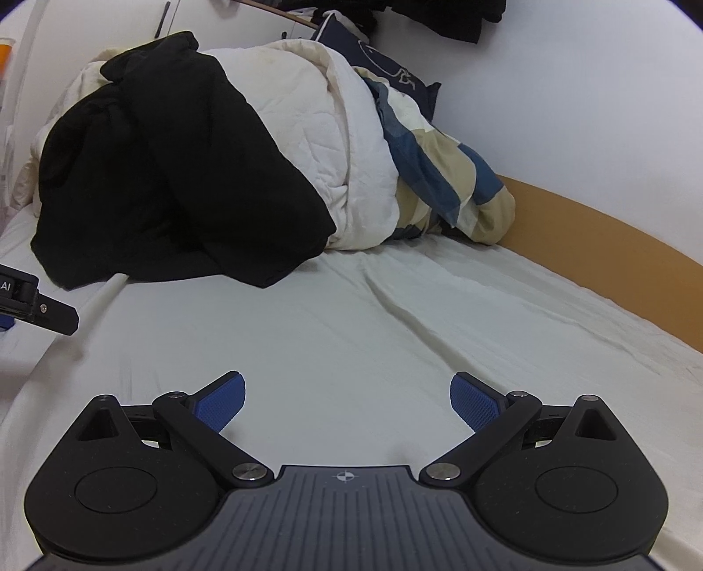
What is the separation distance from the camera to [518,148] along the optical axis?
0.890 metres

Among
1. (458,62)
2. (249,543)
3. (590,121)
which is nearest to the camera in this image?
(249,543)

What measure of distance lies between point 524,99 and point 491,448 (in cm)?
116.5

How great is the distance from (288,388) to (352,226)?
37.4cm

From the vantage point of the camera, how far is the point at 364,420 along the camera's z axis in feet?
0.892

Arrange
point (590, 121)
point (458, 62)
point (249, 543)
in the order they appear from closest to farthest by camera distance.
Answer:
1. point (249, 543)
2. point (590, 121)
3. point (458, 62)

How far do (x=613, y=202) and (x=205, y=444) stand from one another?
3.573 feet

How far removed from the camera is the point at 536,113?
0.813m

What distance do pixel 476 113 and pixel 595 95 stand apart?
445 mm

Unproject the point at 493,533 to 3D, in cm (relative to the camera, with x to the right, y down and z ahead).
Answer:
(2.3, 3.8, 3.9)

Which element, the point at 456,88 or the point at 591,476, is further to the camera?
the point at 456,88

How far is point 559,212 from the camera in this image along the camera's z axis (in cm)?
82.1

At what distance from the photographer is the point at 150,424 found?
78mm

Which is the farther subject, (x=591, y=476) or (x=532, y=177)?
(x=532, y=177)

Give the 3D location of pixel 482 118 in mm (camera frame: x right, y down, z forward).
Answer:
(467, -618, 951)

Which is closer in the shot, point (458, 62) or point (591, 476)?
point (591, 476)

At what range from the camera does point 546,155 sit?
82.9cm

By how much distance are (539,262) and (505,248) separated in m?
0.122

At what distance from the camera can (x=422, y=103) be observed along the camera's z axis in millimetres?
1066

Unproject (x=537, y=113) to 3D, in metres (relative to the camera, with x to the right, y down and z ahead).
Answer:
(0.613, -0.590, 0.812)

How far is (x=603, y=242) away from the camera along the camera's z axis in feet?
2.412

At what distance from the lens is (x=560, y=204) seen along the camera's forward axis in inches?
32.01

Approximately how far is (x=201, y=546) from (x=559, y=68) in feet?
4.086
